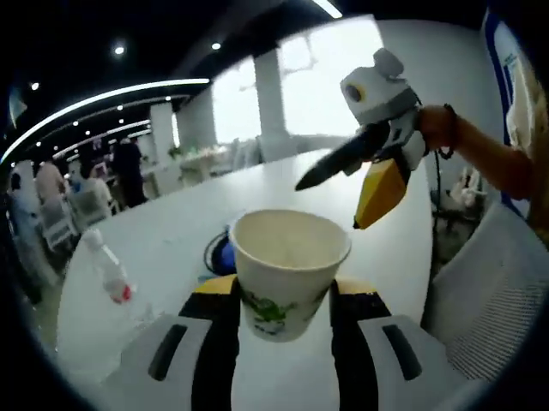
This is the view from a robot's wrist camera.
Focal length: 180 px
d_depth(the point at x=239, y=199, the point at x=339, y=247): 62.2 centimeters
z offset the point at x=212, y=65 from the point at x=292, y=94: 71.7 centimeters
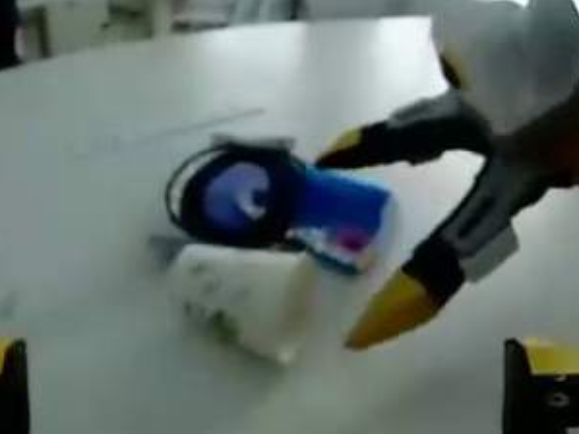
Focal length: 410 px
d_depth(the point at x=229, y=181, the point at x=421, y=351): 10.7 centimeters
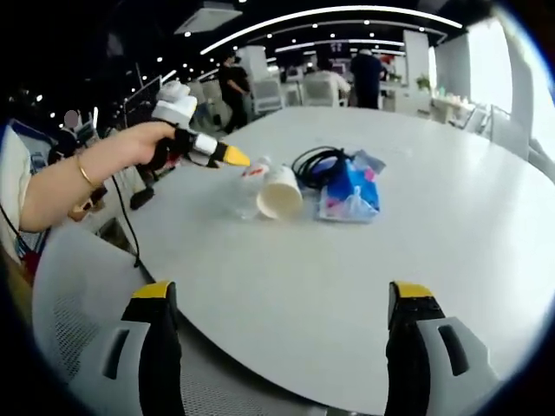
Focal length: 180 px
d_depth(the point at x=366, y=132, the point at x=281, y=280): 35.2 centimeters
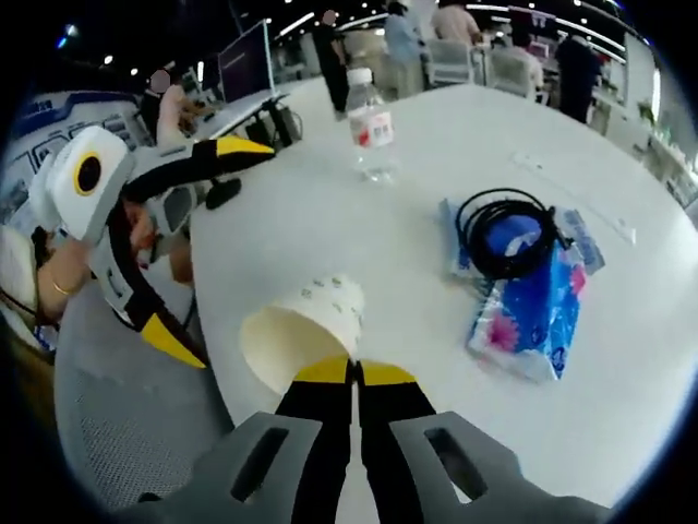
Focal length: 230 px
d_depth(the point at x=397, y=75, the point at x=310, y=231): 186.4 centimeters
